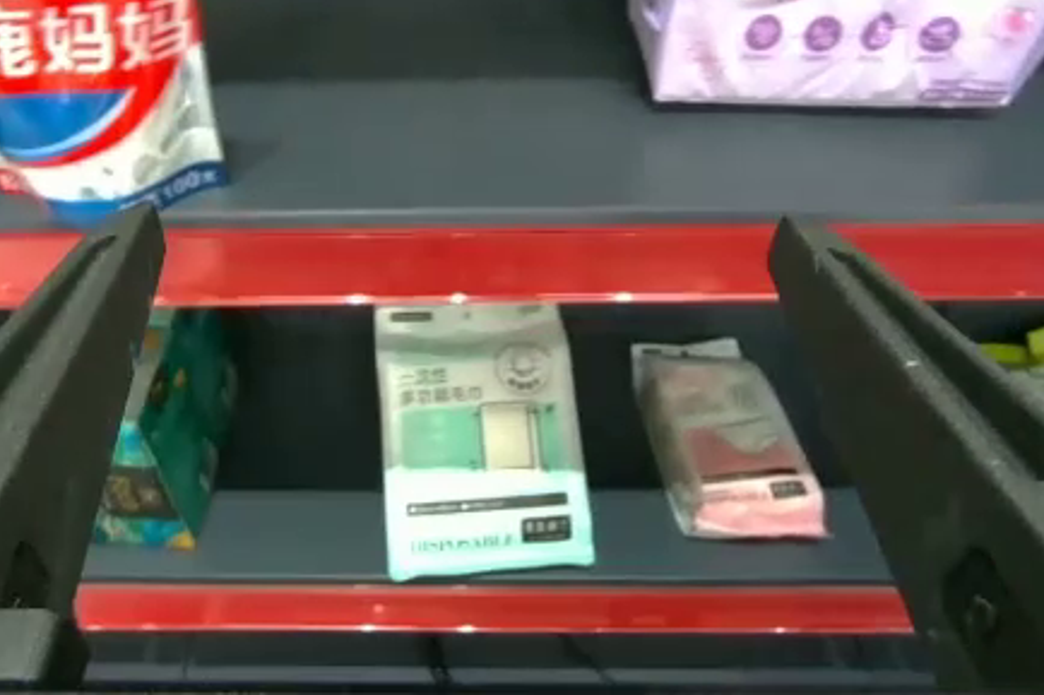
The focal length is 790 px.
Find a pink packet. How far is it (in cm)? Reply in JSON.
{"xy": [727, 443], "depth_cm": 73.9}
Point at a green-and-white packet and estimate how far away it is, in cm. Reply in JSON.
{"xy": [479, 441], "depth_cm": 71.5}
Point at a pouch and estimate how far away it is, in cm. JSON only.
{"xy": [30, 32], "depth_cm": 35.1}
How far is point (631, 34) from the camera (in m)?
0.542
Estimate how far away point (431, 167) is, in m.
0.438
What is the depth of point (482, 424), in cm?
72.3
